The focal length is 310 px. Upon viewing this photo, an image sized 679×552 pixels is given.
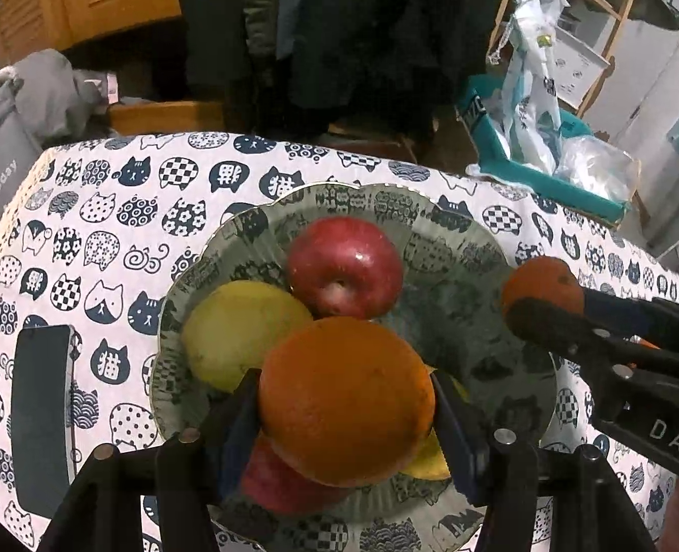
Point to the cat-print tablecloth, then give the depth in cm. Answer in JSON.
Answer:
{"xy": [109, 203], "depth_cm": 22.8}

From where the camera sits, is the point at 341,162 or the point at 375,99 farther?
the point at 375,99

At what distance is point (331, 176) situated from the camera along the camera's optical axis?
0.864 ft

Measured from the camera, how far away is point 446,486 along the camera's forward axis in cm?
16.6

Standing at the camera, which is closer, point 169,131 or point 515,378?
point 515,378

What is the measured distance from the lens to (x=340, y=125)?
2.247 feet

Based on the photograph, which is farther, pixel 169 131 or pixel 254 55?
pixel 169 131

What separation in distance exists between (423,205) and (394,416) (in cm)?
16.9

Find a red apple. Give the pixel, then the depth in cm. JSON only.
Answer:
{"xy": [345, 268], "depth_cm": 17.3}

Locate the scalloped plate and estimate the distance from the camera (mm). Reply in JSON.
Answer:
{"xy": [454, 233], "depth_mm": 219}

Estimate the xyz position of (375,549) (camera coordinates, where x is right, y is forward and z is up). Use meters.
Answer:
(0.022, 0.141, -0.173)

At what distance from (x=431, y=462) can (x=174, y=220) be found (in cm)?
25.6

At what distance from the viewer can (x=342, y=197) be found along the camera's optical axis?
23.5cm

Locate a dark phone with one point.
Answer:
[42,418]

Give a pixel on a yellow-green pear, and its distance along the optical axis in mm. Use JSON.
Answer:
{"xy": [239, 332], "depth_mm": 149}

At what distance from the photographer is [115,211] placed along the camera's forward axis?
8.95 inches

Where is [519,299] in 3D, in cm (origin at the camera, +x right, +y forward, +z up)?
(8.0, 12.3, -0.9)

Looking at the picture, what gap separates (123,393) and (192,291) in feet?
0.327

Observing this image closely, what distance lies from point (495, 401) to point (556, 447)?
0.067 metres

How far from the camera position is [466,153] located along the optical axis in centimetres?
43.7

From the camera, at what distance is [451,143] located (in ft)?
1.587

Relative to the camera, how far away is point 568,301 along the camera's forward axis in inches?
4.52
